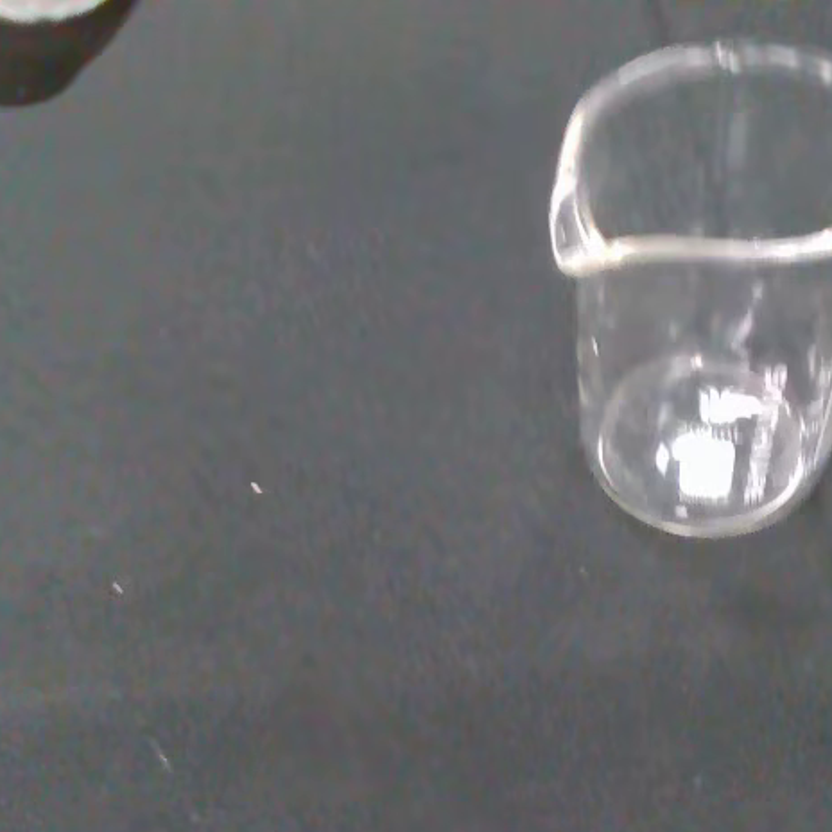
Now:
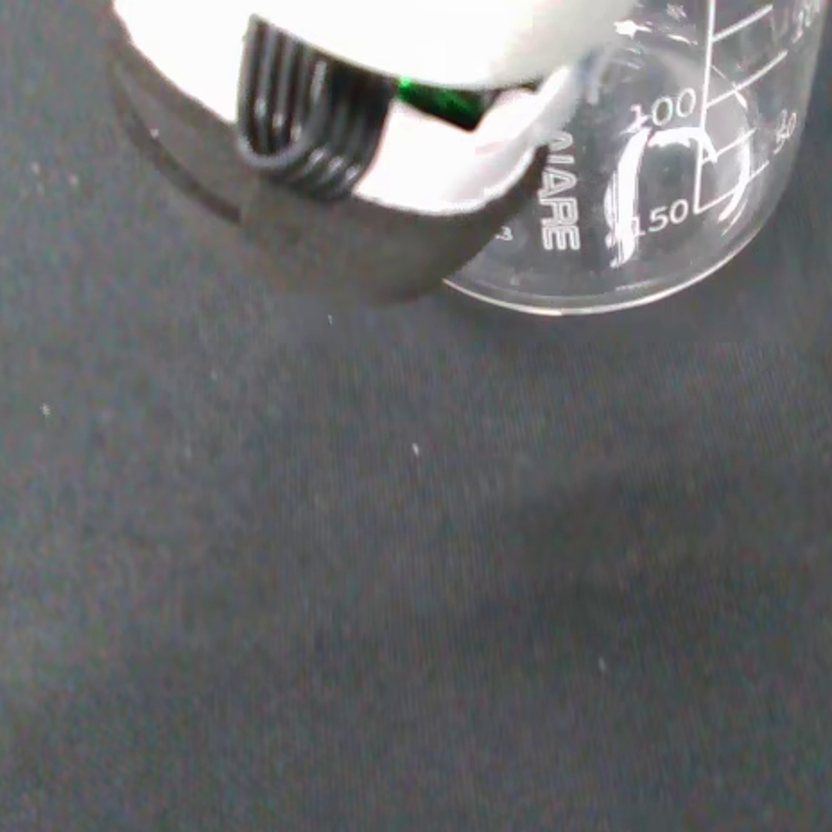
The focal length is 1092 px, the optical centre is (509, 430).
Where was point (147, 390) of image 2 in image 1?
[428, 528]
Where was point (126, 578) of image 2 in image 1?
[424, 631]
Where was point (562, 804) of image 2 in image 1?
[660, 762]
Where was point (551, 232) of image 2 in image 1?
[662, 459]
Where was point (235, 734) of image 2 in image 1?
[487, 716]
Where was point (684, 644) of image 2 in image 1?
[725, 686]
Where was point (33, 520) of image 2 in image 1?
[370, 597]
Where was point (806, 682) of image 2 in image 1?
[789, 710]
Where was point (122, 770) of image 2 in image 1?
[429, 731]
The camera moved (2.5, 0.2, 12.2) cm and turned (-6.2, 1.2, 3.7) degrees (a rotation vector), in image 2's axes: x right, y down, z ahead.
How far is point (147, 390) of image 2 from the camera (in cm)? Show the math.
Same point in image 1: (428, 528)
Lens distortion: small
Corrected for the turn = (428, 528) rotated by (6.2, -1.2, -3.7) degrees = (408, 415)
Shift in x = 408 - 147 = 261 px
Pixels from centre = 408 - 509 = -101 px
Depth = (focal length × move right - pixels from centre × move ahead) / shift = (1092 × 2.5 - (-101) × 12.2) / 261 = (2730 - (-1232.2)) / 261 = 3962.2 / 261 = 15.2 cm
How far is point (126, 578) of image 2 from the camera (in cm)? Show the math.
Same point in image 1: (424, 631)
Lens distortion: small
Corrected for the turn = (424, 631) rotated by (6.2, -1.2, -3.7) degrees = (412, 517)
Shift in x = 412 - 126 = 286 px
Pixels from centre = 412 - 509 = -97 px
Depth = (focal length × move right - pixels from centre × move ahead) / shift = (1092 × 2.5 - (-97) × 12.2) / 286 = (2730 - (-1183.4)) / 286 = 3913.4 / 286 = 13.7 cm
